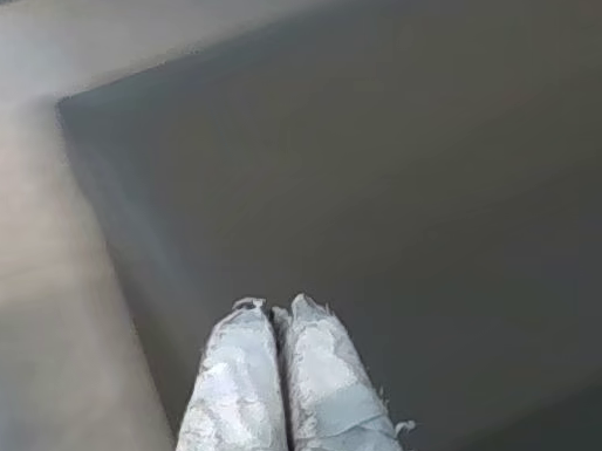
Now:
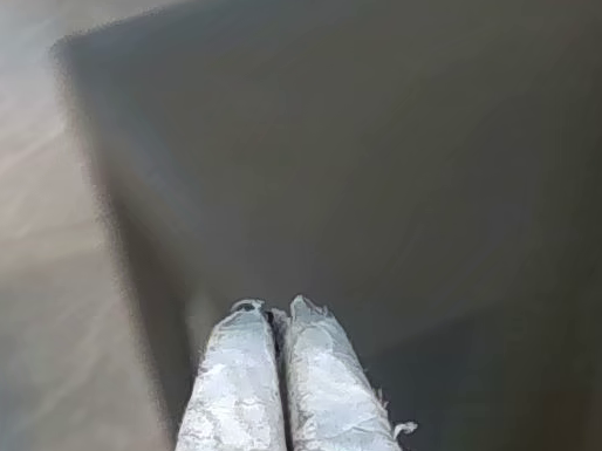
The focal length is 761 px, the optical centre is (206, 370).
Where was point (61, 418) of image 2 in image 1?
[83, 450]
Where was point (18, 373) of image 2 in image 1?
[40, 403]
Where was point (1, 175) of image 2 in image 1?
[23, 200]
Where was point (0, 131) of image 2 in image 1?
[21, 155]
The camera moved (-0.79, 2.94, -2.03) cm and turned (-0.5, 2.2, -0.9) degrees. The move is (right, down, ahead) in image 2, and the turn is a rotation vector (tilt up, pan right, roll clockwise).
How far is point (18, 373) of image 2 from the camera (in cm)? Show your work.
Same point in image 1: (40, 403)
Lens distortion: small
Without the rotation = (40, 403) rotated by (0.5, -2.2, 0.9) degrees = (9, 394)
Parallax in y = 394 - 373 = 21 px
Pixels from centre = 394 - 370 = 24 px
Depth = (focal length · move down - pixels from centre · move ahead) / parallax = (761 · 2.94 - 24 · (-2.03)) / 21 = (2237.34 - (-48.72)) / 21 = 2286.06 / 21 = 108.9 cm
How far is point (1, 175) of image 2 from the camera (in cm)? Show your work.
Same point in image 1: (23, 200)
Lens distortion: small
Without the rotation = (23, 200) rotated by (0.5, -2.2, 0.9) degrees = (-6, 188)
Parallax in y = 188 - 175 = 13 px
Pixels from centre = 188 - 370 = -182 px
Depth = (focal length · move down - pixels from centre · move ahead) / parallax = (761 · 2.94 - (-182) · (-2.03)) / 13 = (2237.34 - 369.46) / 13 = 1867.88 / 13 = 143.7 cm
